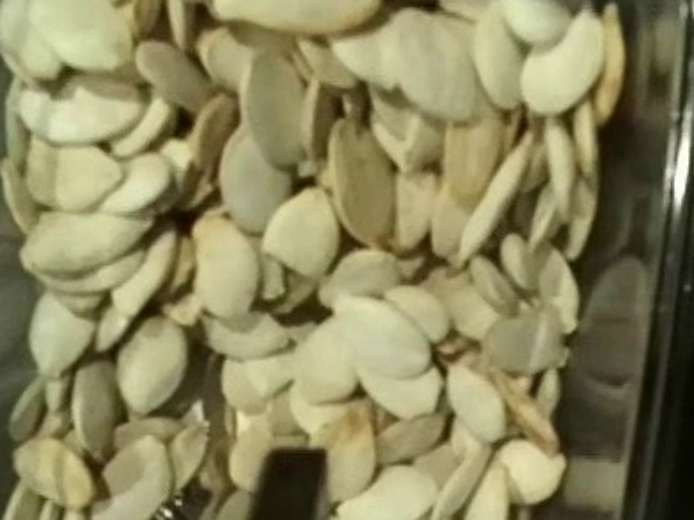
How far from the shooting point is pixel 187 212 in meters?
0.25

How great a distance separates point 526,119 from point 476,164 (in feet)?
0.05

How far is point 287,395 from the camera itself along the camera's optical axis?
0.26m

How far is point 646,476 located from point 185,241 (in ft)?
0.32

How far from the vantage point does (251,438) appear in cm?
25.7

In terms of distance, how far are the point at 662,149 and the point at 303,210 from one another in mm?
67

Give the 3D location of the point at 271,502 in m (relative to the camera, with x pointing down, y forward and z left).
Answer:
(0.026, 0.140, 0.008)

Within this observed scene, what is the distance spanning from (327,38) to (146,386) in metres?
0.07

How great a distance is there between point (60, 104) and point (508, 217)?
84mm

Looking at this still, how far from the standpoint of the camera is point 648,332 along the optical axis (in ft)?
0.81

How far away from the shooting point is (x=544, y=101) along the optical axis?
0.766ft

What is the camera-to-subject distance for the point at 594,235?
0.25m

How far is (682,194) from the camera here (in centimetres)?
24.1

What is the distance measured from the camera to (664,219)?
0.24 meters

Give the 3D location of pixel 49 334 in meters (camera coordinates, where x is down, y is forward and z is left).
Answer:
(0.014, 0.251, 0.056)

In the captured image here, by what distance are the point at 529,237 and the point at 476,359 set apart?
0.03m

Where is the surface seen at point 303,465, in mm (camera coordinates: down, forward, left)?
(24, 151, 5)

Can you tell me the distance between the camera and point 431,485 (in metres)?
0.25
